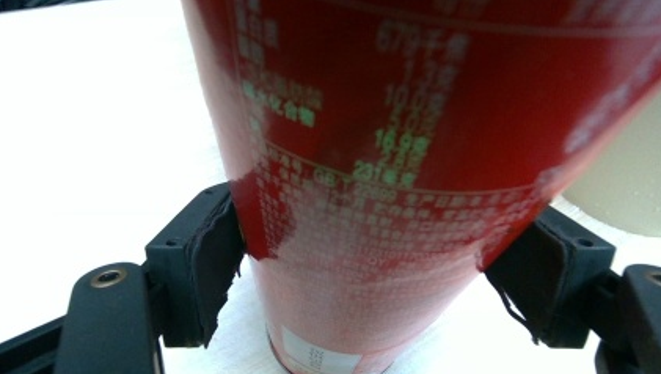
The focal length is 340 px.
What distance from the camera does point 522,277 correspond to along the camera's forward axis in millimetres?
82

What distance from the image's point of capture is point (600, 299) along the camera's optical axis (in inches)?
2.69

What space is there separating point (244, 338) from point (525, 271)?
0.519 ft

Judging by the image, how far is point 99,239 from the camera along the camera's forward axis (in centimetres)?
21.7

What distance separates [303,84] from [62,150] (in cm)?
29.7

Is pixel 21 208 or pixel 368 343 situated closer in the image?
pixel 368 343

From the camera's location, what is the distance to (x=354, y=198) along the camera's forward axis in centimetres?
4.9

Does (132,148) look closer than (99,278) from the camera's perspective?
No

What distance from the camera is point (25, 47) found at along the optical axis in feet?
1.08

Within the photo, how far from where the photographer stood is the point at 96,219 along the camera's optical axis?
0.23m

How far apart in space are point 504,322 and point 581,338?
147 millimetres

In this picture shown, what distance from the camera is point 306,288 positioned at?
0.07 m

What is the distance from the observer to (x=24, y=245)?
0.689 feet

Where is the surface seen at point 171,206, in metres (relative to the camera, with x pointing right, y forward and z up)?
(-0.110, 0.236, -0.014)

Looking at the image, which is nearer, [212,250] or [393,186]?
[393,186]

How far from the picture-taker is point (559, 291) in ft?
0.23

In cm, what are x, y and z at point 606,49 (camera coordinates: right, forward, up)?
(2.7, 3.3, 1.3)

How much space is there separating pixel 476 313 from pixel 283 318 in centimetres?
15.9

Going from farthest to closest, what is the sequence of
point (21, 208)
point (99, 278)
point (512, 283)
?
point (21, 208)
point (512, 283)
point (99, 278)

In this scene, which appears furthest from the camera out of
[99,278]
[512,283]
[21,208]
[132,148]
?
[132,148]

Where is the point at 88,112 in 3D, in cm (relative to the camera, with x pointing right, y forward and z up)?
(-20.2, 28.4, 6.3)

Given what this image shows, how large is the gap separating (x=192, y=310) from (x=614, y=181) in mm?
255

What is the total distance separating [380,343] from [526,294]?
0.04 meters
